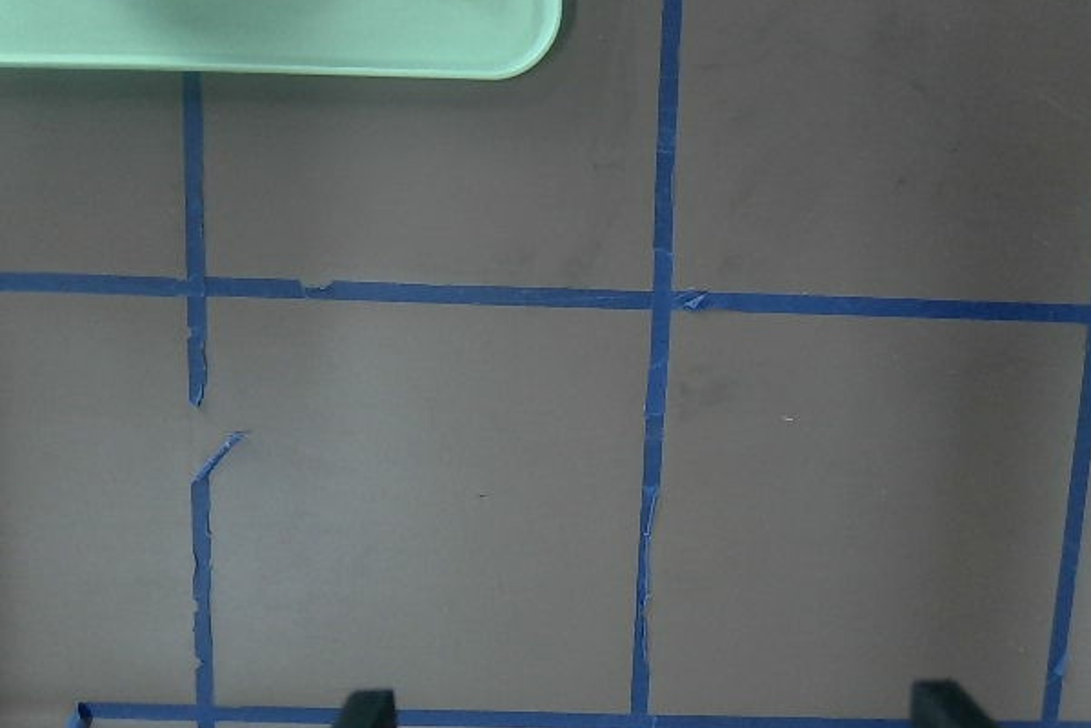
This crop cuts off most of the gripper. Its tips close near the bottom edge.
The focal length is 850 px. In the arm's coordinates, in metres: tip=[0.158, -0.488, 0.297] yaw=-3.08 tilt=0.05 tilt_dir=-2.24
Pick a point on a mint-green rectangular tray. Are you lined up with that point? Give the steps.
Mint-green rectangular tray: at (288, 17)
Spot straight below the gripper: (596, 469)
Gap right in the image ≈ -0.148 m
Gap up in the image ≈ 0.234 m
Image right, in the arm's axes = (cos(yaw), sin(yaw)) = (cos(-3.08), sin(-3.08)) = (-0.998, -0.062)
Image up, in the arm's axes = (-sin(yaw), cos(yaw)) = (0.062, -0.998)
Move = gap right · image right + gap up · image up = -0.148 · (-0.998, -0.062) + 0.234 · (0.062, -0.998) = (0.162, -0.224) m
New position = tip + move = (0.158, -0.488) + (0.162, -0.224) = (0.320, -0.712) m
Distance to move = √(0.162² + (-0.224)²) = 0.276 m
Lined up (within 0.02 m)? 0.276 ≥ 0.02, so no
